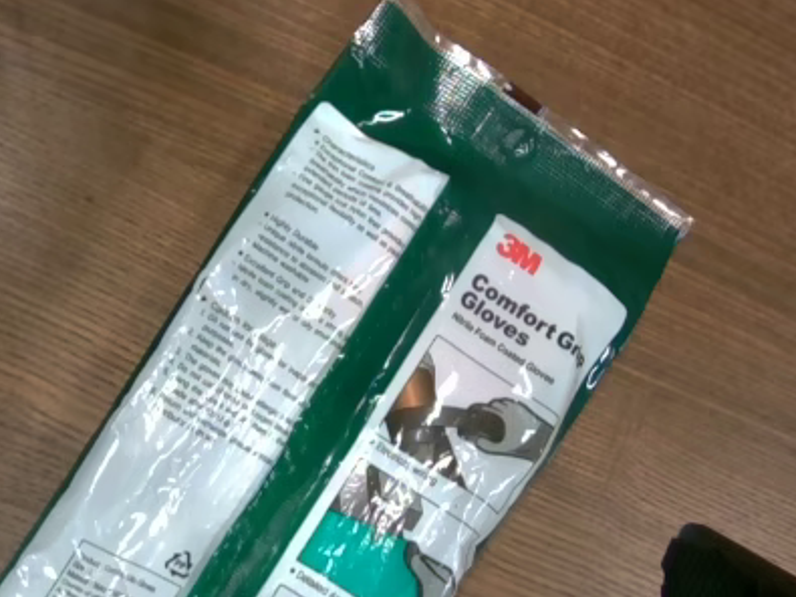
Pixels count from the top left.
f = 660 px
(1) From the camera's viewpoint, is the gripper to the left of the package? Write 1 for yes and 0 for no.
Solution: 1
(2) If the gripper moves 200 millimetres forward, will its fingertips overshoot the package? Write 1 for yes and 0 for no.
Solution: 1
